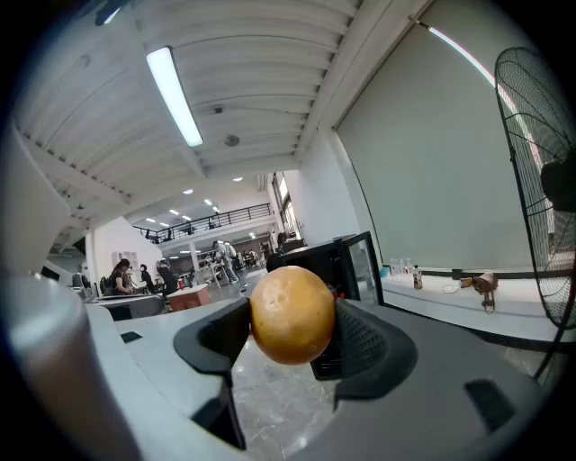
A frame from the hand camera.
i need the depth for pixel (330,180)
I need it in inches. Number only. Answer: 84.5
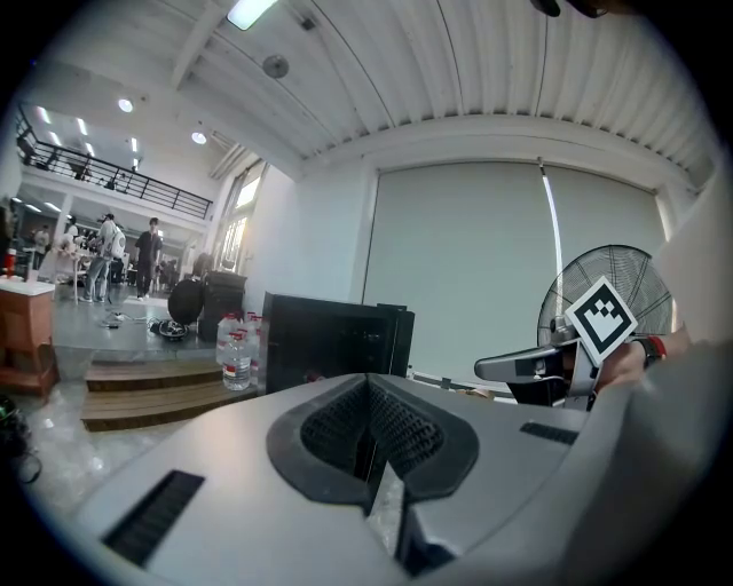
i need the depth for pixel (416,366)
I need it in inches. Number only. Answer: 62.9
